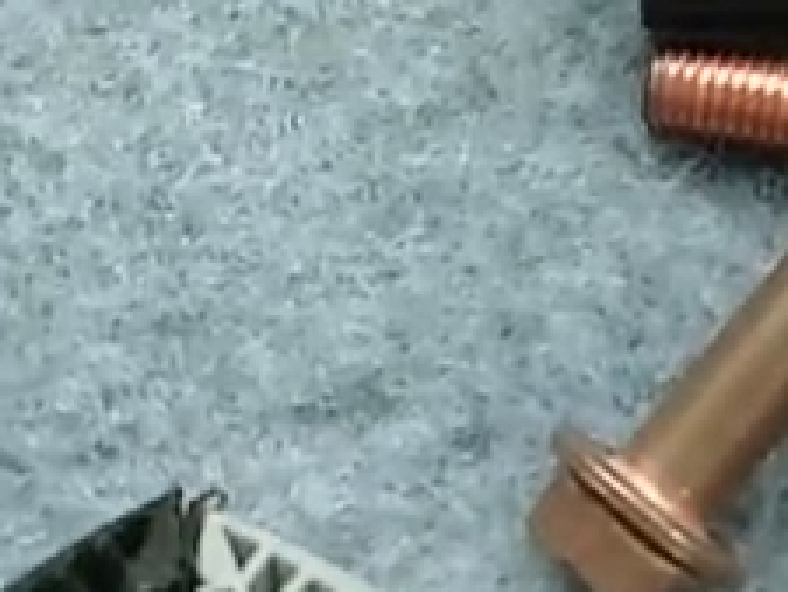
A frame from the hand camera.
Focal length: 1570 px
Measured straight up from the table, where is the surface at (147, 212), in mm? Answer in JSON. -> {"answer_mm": 0}
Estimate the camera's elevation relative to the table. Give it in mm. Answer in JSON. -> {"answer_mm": 152}
